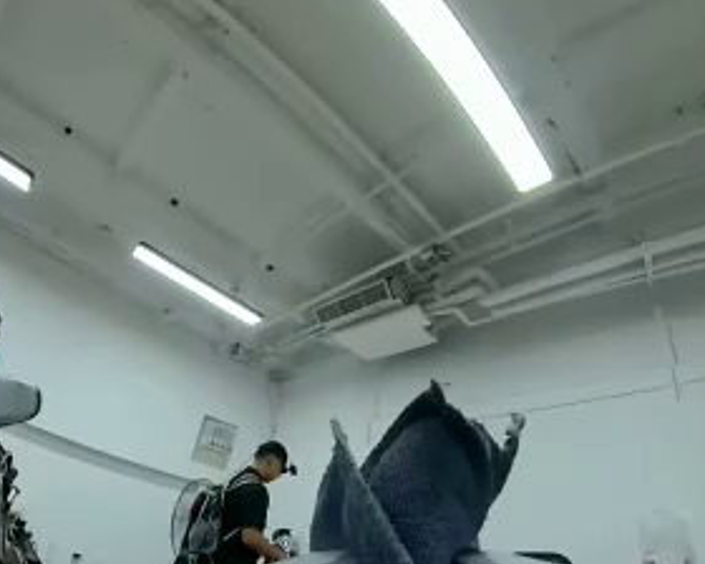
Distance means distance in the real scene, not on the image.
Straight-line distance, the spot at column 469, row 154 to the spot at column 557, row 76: 0.78m.
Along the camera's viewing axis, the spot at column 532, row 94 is 2.25m out.
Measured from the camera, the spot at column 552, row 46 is 2.00m away.
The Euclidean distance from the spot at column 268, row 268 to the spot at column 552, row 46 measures 3.01m.
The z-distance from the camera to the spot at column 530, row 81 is 2.19m.
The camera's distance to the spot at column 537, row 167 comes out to 1.74m.
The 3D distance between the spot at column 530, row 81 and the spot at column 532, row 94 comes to 0.09m.
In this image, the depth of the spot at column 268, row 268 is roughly 3.84m.
